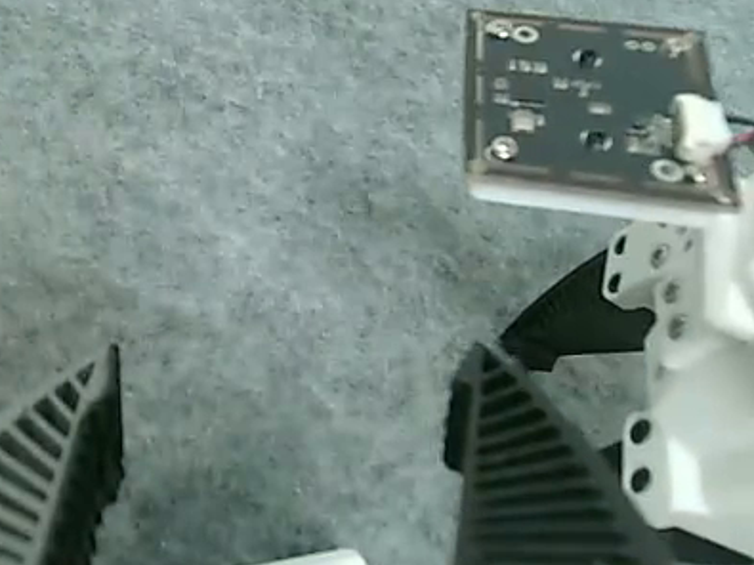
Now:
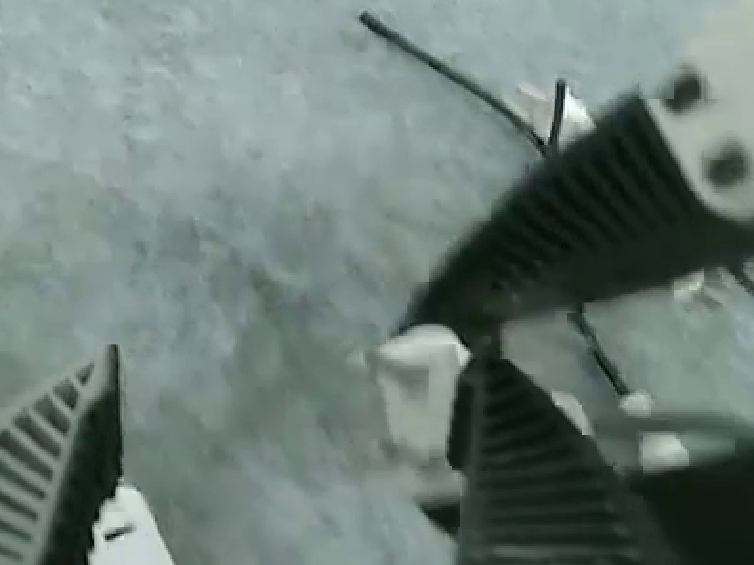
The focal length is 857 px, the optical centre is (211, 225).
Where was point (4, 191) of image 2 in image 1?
[250, 231]
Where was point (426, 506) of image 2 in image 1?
out of view
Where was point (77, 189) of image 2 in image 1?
[315, 241]
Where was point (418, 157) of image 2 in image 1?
hidden
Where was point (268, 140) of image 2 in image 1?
[499, 221]
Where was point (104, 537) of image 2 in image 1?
out of view
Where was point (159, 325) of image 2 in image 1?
[380, 391]
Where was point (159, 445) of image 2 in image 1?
[371, 513]
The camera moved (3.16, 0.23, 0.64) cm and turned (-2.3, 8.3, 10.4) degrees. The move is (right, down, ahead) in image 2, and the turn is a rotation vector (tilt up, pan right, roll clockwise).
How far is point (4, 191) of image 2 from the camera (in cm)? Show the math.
Match in image 1: (250, 231)
Lens distortion: small
Corrected for the turn = (250, 231) rotated by (2.3, -8.3, -10.4) degrees = (124, 201)
Disparity in x = 124 - 4 = 120 px
Pixels from centre = 124 - 211 = -87 px
Depth = (focal length · move right - pixels from centre · move ahead) / disparity = (857 · 3.16 - (-87) · 0.64) / 120 = (2708.12 - (-55.68)) / 120 = 2763.8 / 120 = 23.0 cm
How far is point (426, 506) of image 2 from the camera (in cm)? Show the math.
Match in image 1: out of view, so can't triangulate
Depth ≈ 14.2 cm
